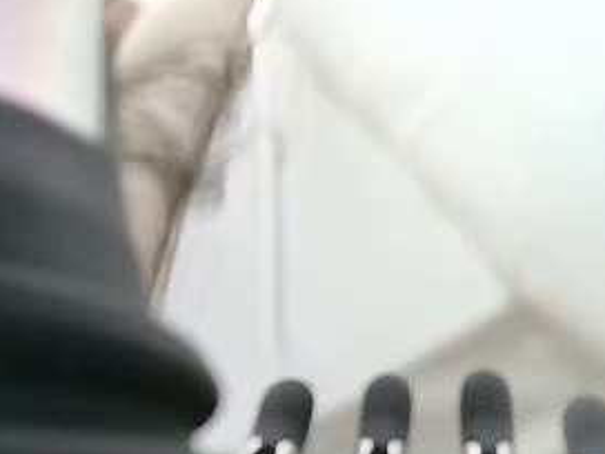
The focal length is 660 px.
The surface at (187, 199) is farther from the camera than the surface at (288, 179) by 25 cm.
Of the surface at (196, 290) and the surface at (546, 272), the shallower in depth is the surface at (546, 272).
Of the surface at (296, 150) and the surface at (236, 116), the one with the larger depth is the surface at (236, 116).
